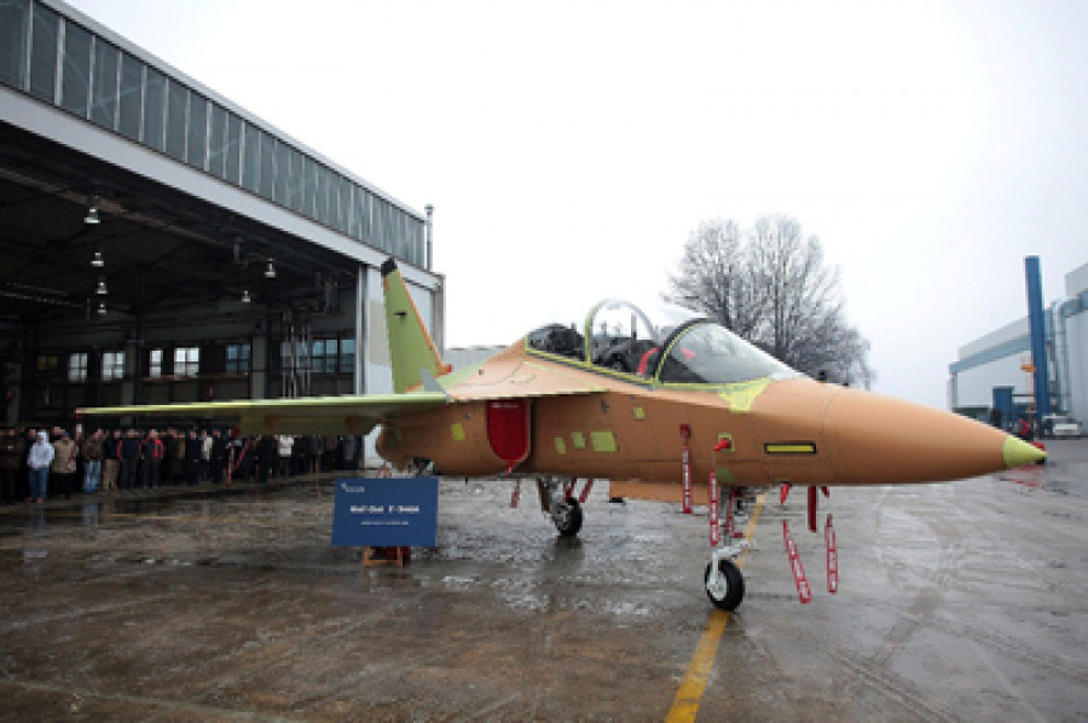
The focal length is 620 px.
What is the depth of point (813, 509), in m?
5.557
